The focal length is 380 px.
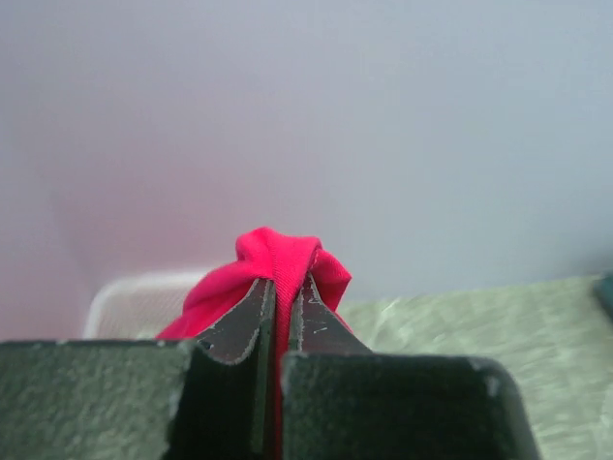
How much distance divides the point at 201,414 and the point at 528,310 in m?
0.85

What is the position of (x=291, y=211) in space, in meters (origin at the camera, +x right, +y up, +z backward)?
(-0.021, 0.025, -0.511)

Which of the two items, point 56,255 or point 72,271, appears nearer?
point 56,255

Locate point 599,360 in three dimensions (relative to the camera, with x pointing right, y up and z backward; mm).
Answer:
(546, -243, -697)

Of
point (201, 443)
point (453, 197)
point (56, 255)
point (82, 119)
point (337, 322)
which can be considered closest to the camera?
point (201, 443)

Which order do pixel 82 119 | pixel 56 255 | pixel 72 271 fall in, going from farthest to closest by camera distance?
pixel 72 271, pixel 56 255, pixel 82 119

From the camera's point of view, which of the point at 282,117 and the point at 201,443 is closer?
the point at 201,443

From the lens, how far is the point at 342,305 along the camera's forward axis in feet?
2.30

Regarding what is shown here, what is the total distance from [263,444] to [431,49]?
39.3 cm

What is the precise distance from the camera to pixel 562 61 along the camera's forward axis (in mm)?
408

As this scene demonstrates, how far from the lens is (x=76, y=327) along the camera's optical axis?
0.46m

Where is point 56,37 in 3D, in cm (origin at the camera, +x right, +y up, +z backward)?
(-20.4, 15.8, -30.7)

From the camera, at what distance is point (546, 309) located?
75.7 cm

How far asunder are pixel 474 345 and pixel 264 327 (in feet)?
2.29

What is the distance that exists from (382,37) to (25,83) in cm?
32.2

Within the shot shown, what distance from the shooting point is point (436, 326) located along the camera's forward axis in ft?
2.29

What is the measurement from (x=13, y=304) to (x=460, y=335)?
0.66m

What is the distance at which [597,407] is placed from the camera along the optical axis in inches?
25.07

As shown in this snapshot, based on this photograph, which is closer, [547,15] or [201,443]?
[201,443]

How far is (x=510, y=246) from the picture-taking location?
2.229ft

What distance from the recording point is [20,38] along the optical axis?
0.30m

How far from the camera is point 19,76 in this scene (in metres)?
0.32

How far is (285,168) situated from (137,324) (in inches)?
14.05
